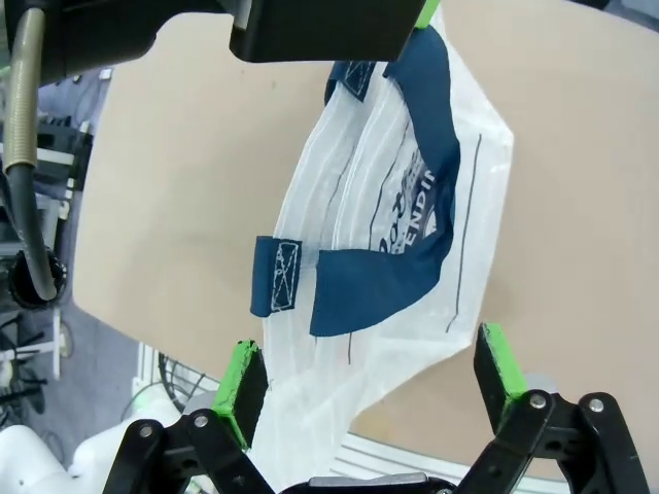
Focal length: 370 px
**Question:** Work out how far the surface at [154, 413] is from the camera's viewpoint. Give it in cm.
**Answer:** ~61.6 cm.

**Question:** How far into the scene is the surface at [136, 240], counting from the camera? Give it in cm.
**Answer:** ~51.1 cm.

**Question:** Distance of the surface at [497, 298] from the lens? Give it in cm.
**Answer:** ~37.1 cm.

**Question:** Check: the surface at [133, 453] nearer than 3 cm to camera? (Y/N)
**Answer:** N.

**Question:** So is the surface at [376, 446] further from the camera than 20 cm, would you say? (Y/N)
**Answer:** Y.

